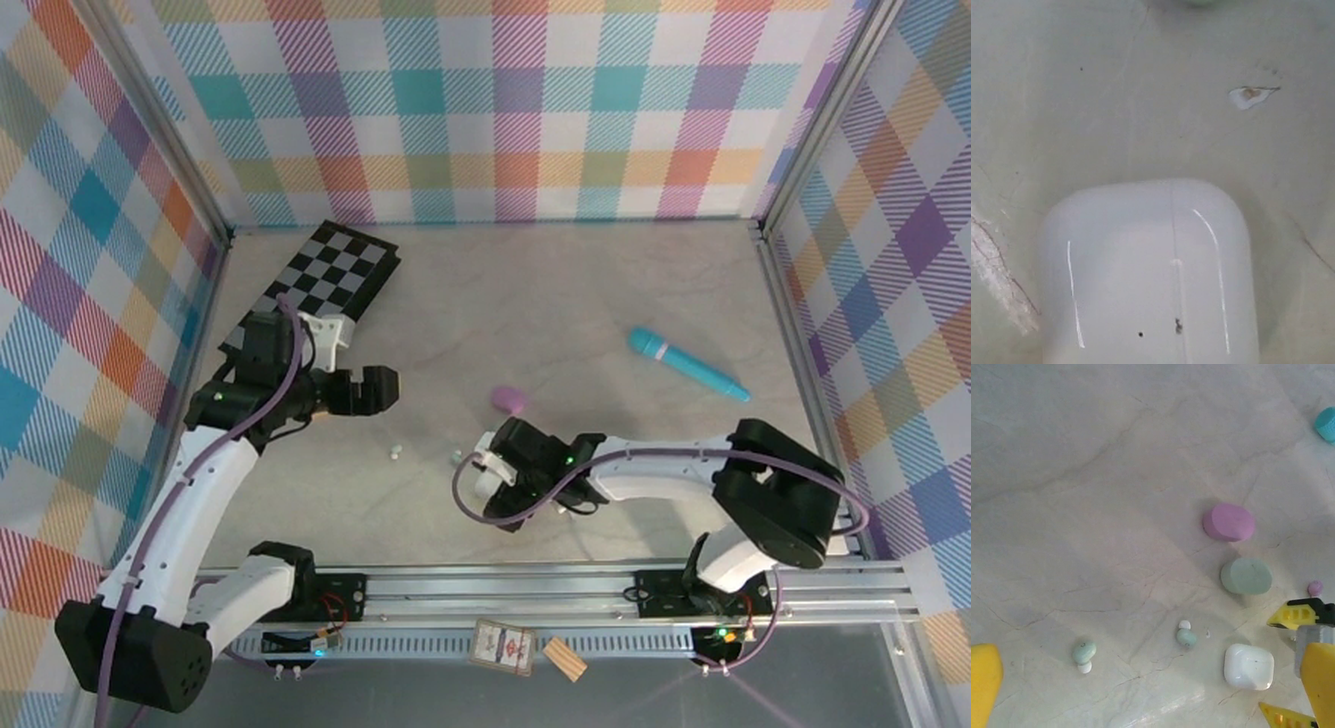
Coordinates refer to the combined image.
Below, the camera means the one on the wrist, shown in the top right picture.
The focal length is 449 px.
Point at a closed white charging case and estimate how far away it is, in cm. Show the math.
Position in the image: (1149, 325)
Edges: (1044, 334), (1255, 321)
Size in the image = sqrt((1255 - 1044)^2 + (334 - 321)^2) = 211 px
Physical size: about 4.3 cm
Distance = focal length * physical size / size in the image = 449 * 4.3 / 211 = 9.2 cm
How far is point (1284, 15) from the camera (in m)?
0.10
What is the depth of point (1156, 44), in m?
0.10
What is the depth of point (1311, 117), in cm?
10.4
